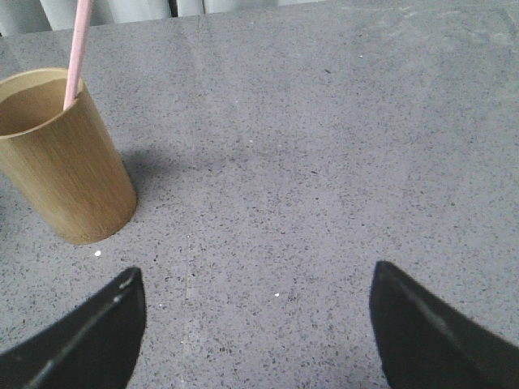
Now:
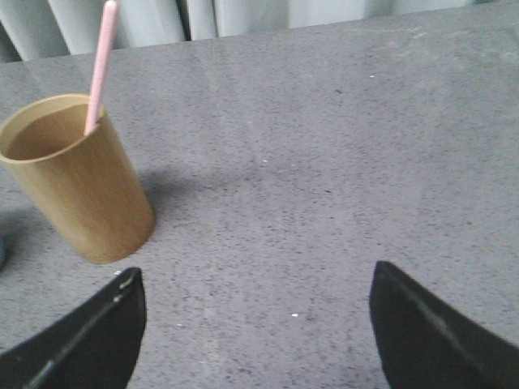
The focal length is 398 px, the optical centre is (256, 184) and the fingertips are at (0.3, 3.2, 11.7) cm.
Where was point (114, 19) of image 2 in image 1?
out of view
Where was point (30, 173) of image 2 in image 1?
[5, 150]
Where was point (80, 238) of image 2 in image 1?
[59, 218]
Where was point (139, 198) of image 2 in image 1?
[121, 178]
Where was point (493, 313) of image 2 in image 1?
[472, 292]
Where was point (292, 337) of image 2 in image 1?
[273, 316]
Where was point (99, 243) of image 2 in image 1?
[79, 223]
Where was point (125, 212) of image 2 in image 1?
[106, 192]
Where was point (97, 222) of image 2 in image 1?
[77, 202]
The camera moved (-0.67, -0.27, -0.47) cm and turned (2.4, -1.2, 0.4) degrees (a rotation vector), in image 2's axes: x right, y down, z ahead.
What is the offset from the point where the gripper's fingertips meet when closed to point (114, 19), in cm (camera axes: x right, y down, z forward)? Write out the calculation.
Match in image 1: out of view, so can't triangulate
Depth by eye ~ 23.8 cm
Right of the camera = (x - centre x) * depth / focal length = (114 - 256) * 23.8 / 398 = -8.5 cm
Down from the camera = (y - centre y) * depth / focal length = (19 - 184) * 23.8 / 398 = -9.9 cm
Offset = (right, down, depth) - fingertips = (-8.5, -9.9, 23.8) - (0.3, 3.2, 11.7) = (-8.8, -13.1, 12.1) cm
Is that point where the fingertips would close? no
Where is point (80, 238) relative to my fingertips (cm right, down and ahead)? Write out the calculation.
Match in image 1: (59, 218)
Lens distortion: small
Corrected for the turn = (59, 218) rotated by (-2.4, 1.2, -0.4) degrees = (69, 236)
Shift in x = 69 - 80 = -11 px
Pixels from centre = 69 - 256 = -187 px
Depth = (focal length * move right - pixels from centre * move ahead) / shift = (398 * (-0.67) - (-187) * (-0.47)) / (-11) = (-266.66 - 87.89) / (-11) = -354.55 / (-11) = 32.2 cm
Right of the camera = (x - centre x) * depth / focal length = (80 - 256) * 32.2 / 398 = -14.2 cm
Down from the camera = (y - centre y) * depth / focal length = (238 - 184) * 32.2 / 398 = 4.4 cm
Offset = (right, down, depth) - fingertips = (-14.2, 4.4, 32.2) - (0.3, 3.2, 11.7) = (-14.5, 1.2, 20.5) cm
Is that point where the fingertips would close? no
